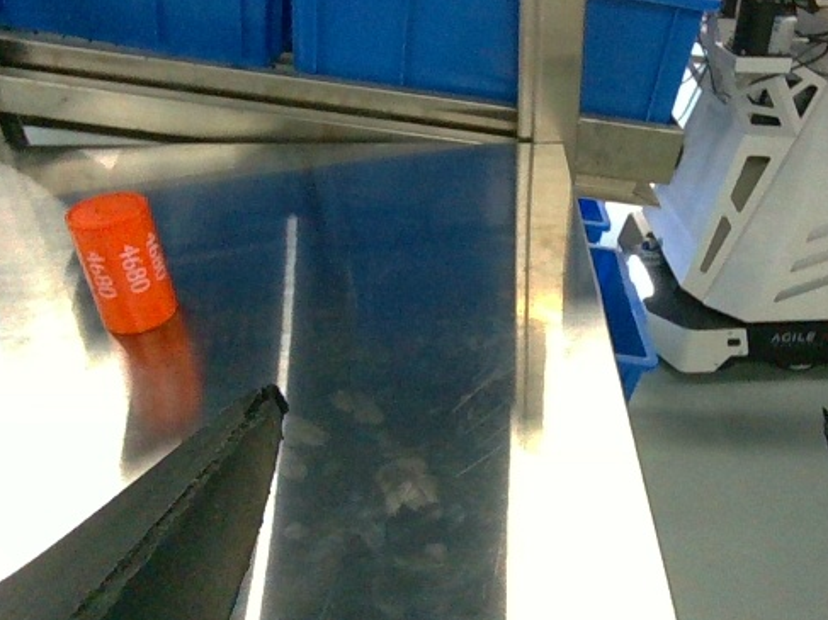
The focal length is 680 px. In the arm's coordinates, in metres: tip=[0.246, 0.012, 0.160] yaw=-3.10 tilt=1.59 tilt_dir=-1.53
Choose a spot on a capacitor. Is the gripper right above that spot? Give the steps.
Capacitor: pixel (123, 264)
Spot straight below the gripper: below the image
Gap right in the image: about -0.239 m
Gap up in the image: about 0.287 m
Image right, in the arm's axes = (cos(yaw), sin(yaw)) = (cos(-3.10), sin(-3.10)) = (-0.999, -0.042)
Image up, in the arm's axes = (-sin(yaw), cos(yaw)) = (0.042, -0.999)
Move = gap right * image right + gap up * image up = -0.239 * (-0.999, -0.042) + 0.287 * (0.042, -0.999) = (0.251, -0.277) m
Goal = tip + move = (0.246, 0.012) + (0.251, -0.277) = (0.497, -0.265) m
Length of the move = sqrt(0.251^2 + (-0.277)^2) = 0.374 m
Lined up (within 0.02 m)? 0.374 >= 0.02, so no
